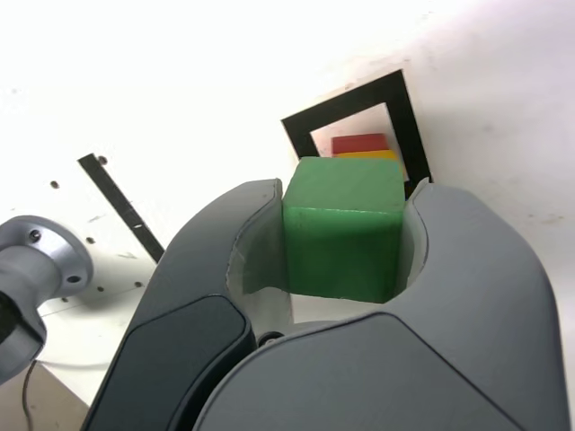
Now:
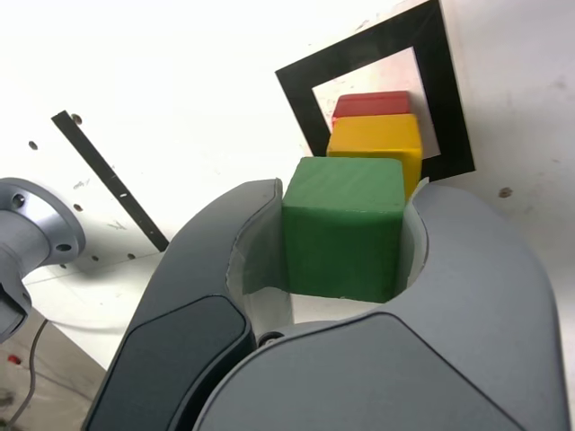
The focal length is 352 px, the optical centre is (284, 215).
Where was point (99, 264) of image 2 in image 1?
[103, 294]
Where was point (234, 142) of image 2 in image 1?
[244, 176]
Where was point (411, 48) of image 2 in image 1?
[383, 103]
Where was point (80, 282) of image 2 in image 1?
[80, 315]
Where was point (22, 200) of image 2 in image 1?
[38, 235]
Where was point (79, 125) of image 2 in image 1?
[104, 165]
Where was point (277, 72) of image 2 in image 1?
[282, 120]
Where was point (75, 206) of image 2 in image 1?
[87, 239]
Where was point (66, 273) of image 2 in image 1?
[67, 307]
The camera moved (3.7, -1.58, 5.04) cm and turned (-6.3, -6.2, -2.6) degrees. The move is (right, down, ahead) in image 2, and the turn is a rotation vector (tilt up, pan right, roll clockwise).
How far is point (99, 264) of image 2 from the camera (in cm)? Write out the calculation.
Match in image 1: (103, 294)
Lens distortion: small
With the camera's turn undone = (103, 294) rotated by (6.3, 6.2, 2.6) degrees = (149, 245)
Disparity in x = 149 - 99 = 50 px
Pixels from centre = 149 - 284 = -135 px
Depth = (focal length × move right - pixels from centre × move ahead) / disparity = (352 × 3.7 - (-135) × 5.04) / 50 = (1302.4 - (-680.4)) / 50 = 1982.8 / 50 = 39.7 cm
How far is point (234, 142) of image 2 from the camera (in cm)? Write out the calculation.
Match in image 1: (244, 176)
Lens distortion: small
With the camera's turn undone = (244, 176) rotated by (6.3, 6.2, 2.6) degrees = (285, 136)
Disparity in x = 285 - 234 = 51 px
Pixels from centre = 285 - 284 = 1 px
Depth = (focal length × move right - pixels from centre × move ahead) / disparity = (352 × 3.7 - 1 × 5.04) / 51 = (1302.4 - 5.04) / 51 = 1297.36 / 51 = 25.4 cm
